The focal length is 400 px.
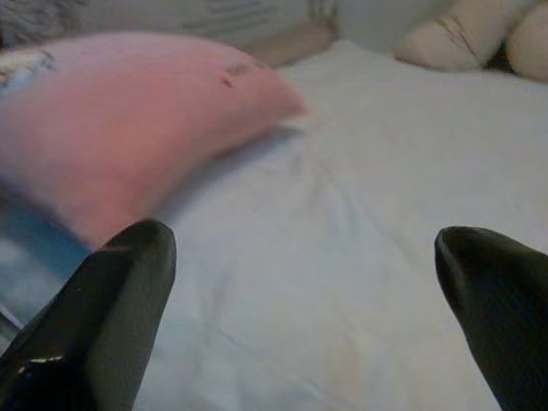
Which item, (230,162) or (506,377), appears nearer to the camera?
(506,377)

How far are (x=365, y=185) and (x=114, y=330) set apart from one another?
446 millimetres

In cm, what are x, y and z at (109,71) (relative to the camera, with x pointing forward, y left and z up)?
(37.9, 15.6, 12.7)

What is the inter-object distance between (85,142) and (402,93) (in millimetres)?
696

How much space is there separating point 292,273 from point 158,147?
162 mm

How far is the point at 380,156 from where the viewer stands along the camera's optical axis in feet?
1.850

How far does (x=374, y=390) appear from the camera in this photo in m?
0.270

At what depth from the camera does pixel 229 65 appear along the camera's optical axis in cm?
47.8

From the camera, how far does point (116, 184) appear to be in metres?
0.321

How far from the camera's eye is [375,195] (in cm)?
47.0

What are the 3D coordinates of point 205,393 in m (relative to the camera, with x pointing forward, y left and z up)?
(0.284, 0.048, -0.133)

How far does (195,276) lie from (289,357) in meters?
0.106

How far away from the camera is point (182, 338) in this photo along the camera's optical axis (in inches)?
12.05

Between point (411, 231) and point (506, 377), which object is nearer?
point (506, 377)

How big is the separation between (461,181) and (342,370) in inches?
13.30

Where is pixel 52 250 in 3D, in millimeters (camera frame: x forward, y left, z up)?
(377, 208, -42)

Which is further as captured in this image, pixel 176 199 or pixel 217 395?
pixel 176 199

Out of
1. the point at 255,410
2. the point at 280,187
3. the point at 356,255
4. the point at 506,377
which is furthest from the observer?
the point at 280,187

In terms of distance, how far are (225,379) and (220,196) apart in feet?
0.690

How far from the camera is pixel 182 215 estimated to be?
410 millimetres

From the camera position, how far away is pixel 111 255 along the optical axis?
78 millimetres

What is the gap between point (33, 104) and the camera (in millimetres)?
331

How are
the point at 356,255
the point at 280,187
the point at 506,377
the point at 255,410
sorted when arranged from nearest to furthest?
the point at 506,377 → the point at 255,410 → the point at 356,255 → the point at 280,187
